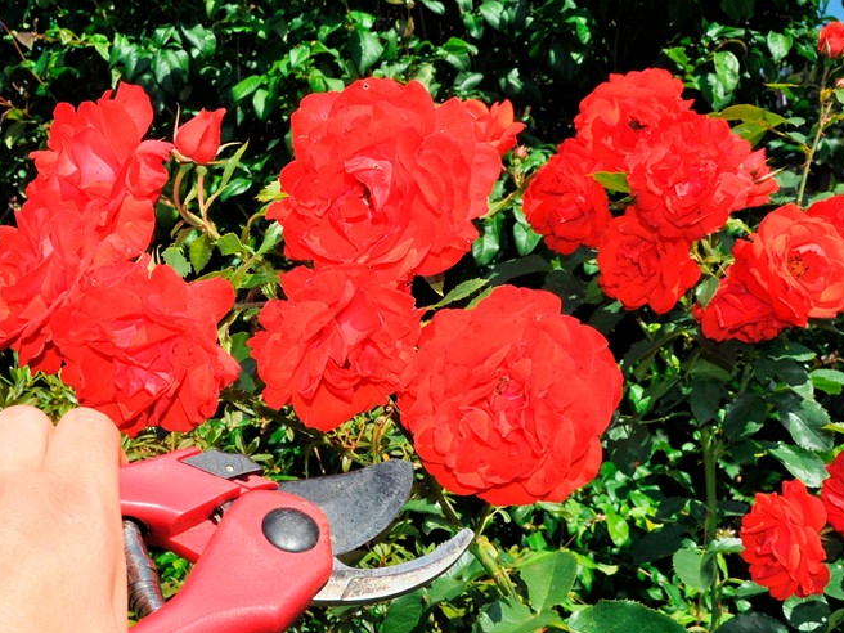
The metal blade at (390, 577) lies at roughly 36.3 centimeters from the camera.
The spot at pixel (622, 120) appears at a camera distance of 49.3 centimeters.
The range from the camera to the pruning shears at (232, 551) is 35.4 centimeters.
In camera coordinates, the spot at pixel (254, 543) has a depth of 35.5 centimeters.
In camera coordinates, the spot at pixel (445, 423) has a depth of 35.9 centimeters.
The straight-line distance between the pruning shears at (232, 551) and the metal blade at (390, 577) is 5.1 centimeters.
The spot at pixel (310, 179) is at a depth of 36.9 centimeters.
